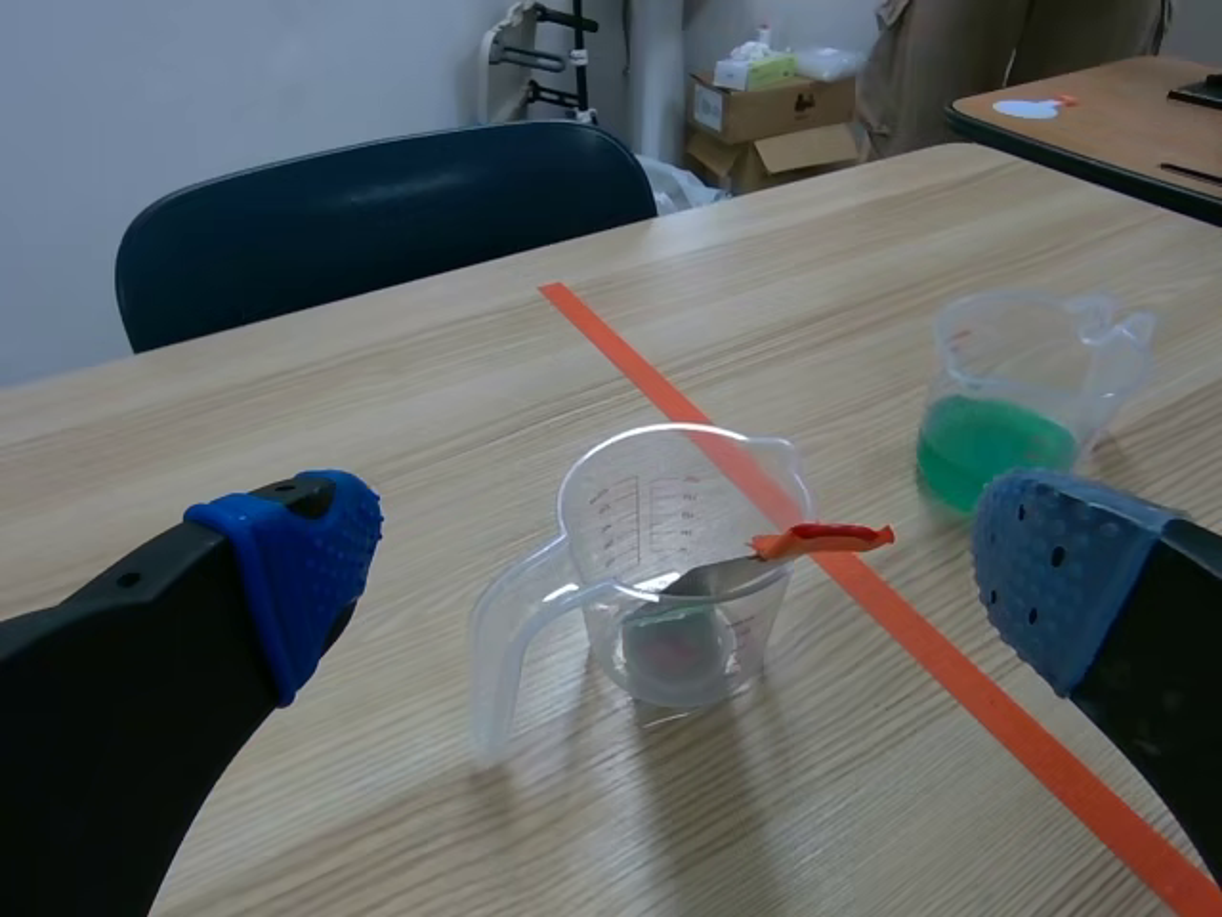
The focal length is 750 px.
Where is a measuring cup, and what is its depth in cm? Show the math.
Position in the image: (652, 507)
Endpoints: (595, 448), (665, 706)
Apparent size = sqrt((665 - 595)^2 + (706 - 448)^2) = 267 px
Physical size: about 10.7 cm
Distance from the camera = focal length * physical size / apparent size = 750 * 10.7 / 267 = 30.1 cm
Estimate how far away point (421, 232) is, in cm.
62.5
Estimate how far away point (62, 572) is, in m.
0.370
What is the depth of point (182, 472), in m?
0.424
